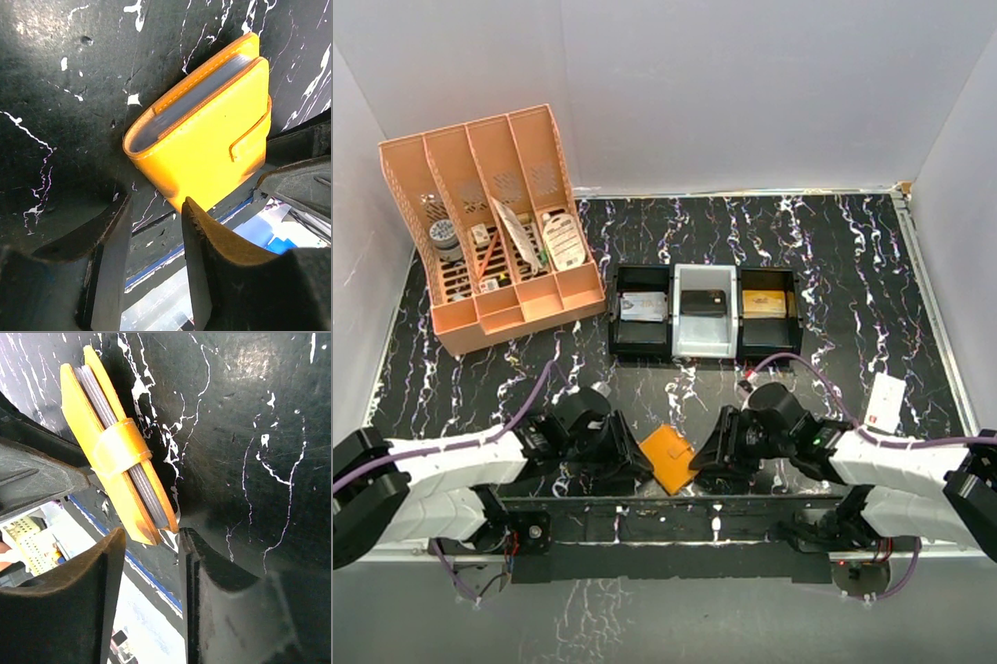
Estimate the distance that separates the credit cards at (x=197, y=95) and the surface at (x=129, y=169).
Around 5 centimetres.

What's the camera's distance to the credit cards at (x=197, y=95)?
Around 12 centimetres.

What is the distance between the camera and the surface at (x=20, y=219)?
Around 10 centimetres.

